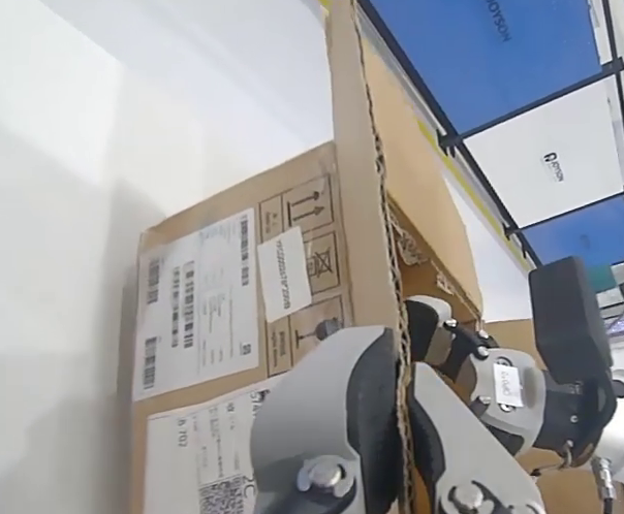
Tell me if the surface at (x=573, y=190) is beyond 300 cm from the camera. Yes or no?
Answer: Yes
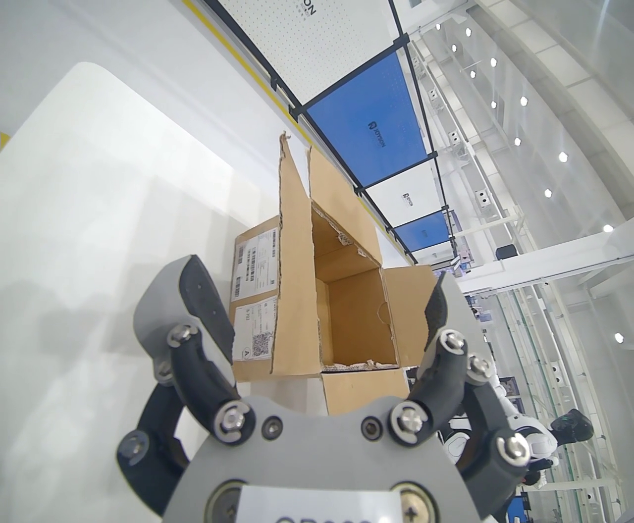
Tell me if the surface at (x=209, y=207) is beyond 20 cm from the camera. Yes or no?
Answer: Yes
